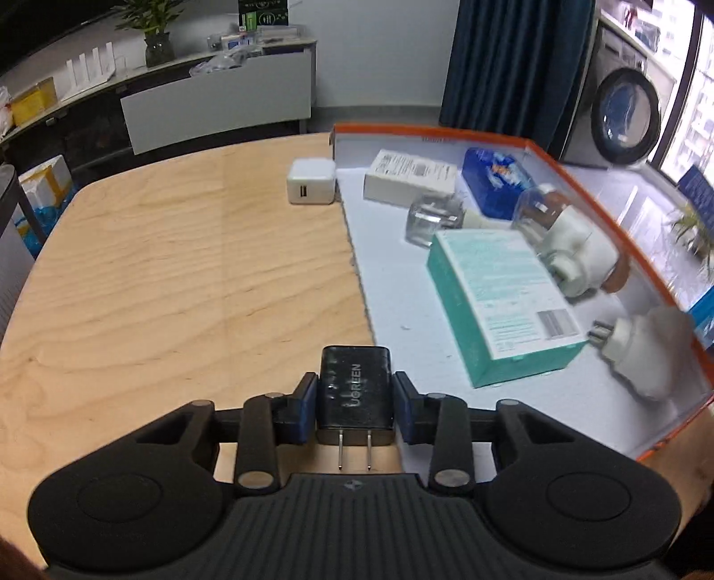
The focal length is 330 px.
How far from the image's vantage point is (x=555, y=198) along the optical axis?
0.846 feet

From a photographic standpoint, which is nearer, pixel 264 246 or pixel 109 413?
pixel 109 413

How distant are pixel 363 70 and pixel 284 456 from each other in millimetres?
1661

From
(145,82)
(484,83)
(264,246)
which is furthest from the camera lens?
(484,83)

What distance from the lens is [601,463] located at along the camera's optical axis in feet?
0.18

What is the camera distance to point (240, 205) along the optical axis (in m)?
0.28

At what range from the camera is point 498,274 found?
0.18 m

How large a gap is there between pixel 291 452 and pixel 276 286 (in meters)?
0.11

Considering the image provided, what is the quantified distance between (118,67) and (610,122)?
221.1 cm

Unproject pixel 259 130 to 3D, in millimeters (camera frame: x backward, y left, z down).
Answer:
(-1235, 412, -751)

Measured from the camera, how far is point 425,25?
3.734 ft

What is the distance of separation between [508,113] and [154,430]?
4.606 ft

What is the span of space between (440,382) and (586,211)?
0.23m

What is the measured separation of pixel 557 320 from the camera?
16.5 centimetres

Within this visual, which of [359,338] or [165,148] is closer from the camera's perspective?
[359,338]

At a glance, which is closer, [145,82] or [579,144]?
[145,82]

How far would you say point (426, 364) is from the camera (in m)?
0.18

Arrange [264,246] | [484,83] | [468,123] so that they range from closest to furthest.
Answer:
[264,246]
[484,83]
[468,123]

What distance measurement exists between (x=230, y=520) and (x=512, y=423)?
0.246ft

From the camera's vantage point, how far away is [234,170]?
0.32 metres

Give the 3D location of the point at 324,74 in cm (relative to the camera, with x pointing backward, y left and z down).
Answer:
(-126.8, 14.4, -107.7)

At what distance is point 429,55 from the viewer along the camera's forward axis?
1.28 m

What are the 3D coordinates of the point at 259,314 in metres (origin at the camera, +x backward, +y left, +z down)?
(-0.202, 0.060, 0.005)
